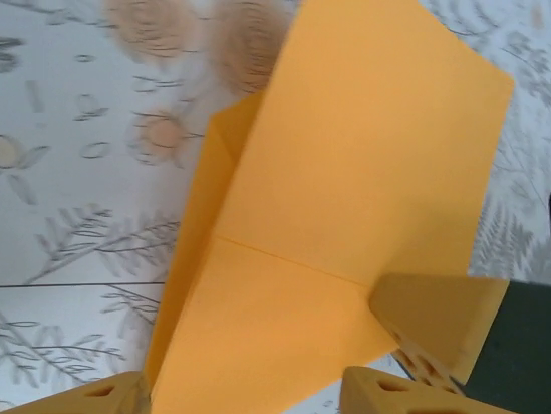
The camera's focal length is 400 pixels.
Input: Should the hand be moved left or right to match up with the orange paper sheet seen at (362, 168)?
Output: To bring the tool in line with the orange paper sheet seen at (362, 168), nudge it right.
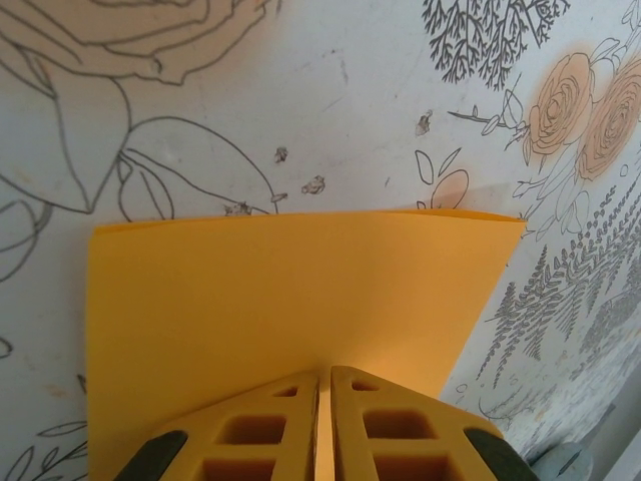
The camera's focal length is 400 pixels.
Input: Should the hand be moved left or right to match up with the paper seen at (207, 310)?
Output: To bring the tool in line with the paper seen at (207, 310), nudge it left.
